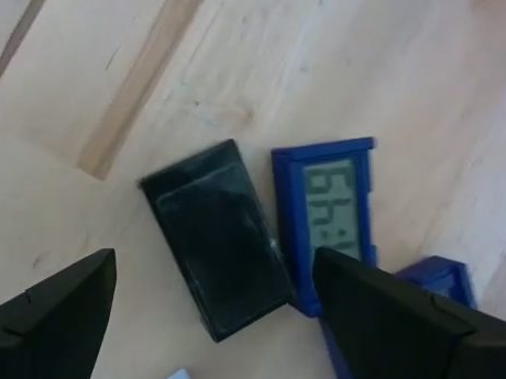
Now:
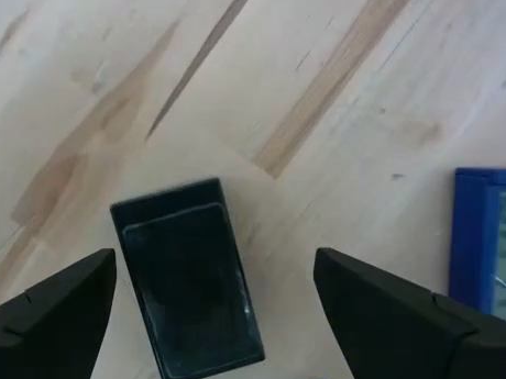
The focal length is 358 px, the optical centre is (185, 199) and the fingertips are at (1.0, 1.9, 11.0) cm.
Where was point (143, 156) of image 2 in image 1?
out of view
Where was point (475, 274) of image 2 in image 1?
[295, 244]
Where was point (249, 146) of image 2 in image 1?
[70, 151]
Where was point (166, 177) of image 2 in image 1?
out of view
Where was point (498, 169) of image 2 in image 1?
[306, 146]
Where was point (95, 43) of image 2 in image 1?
out of view
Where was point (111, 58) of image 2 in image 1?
out of view
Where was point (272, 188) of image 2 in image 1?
[100, 190]
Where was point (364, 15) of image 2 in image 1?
[166, 11]
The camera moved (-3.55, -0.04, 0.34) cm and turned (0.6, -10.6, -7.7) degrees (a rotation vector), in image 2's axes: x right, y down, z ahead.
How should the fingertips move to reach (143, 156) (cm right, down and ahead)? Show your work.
Same point in image 1: out of view, so can't triangulate
Depth ≈ 12.1 cm
Right of the camera = (x - centre x) * depth / focal length = (143 - 185) * 12.1 / 358 = -1.4 cm
Down from the camera = (y - centre y) * depth / focal length = (156 - 199) * 12.1 / 358 = -1.5 cm
Offset = (right, down, depth) - fingertips = (-1.4, -1.5, 12.1) - (1.0, 1.9, 11.0) = (-2.4, -3.4, 1.1) cm
Between the fingers? no
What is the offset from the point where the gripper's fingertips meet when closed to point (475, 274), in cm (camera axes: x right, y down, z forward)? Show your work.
Same point in image 1: (295, 244)
Lens distortion: small
Without the rotation = (295, 244) rotated by (-0.6, 10.6, 7.7) degrees = (365, 272)
Disparity in x = 365 - 475 = -110 px
Pixels from centre = 365 - 185 = 180 px
Depth = (focal length * move right - pixels from centre * move ahead) / disparity = (358 * (-3.55) - 180 * 0.34) / (-110) = (-1270.9 - 61.2) / (-110) = -1332.1 / (-110) = 12.1 cm
Right of the camera ≈ 10.0 cm
Down from the camera ≈ 2.6 cm
Offset = (right, down, depth) - fingertips = (10.0, 2.6, 12.1) - (1.0, 1.9, 11.0) = (9.0, 0.7, 1.1) cm
Between the fingers? no
